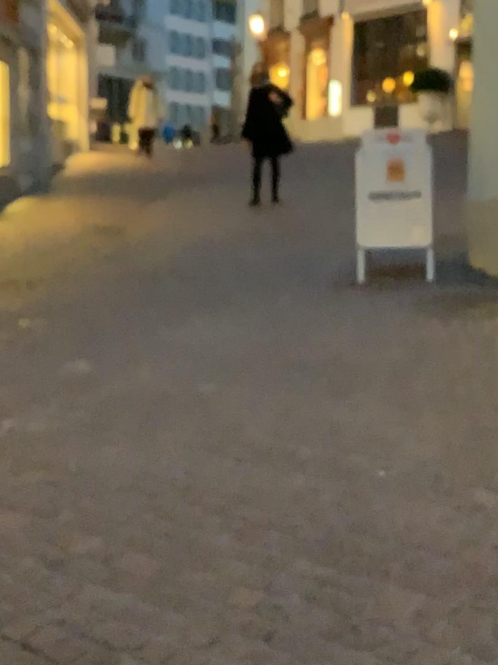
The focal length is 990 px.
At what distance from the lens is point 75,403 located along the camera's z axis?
4.52 meters

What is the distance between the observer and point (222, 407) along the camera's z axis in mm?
4303

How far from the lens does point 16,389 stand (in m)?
4.75

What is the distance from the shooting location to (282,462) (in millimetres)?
3630

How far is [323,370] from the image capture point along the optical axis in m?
4.67

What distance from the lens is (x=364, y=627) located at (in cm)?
247

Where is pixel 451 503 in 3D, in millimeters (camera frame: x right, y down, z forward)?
(638, 537, 3141)

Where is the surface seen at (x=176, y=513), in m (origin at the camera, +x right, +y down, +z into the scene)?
(-0.23, 0.58, 3.27)

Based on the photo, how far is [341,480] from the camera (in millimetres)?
3404

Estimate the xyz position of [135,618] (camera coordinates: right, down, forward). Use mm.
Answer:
(-287, 726, 2635)

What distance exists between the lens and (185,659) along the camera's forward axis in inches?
95.0

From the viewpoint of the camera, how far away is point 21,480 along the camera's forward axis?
3679 mm
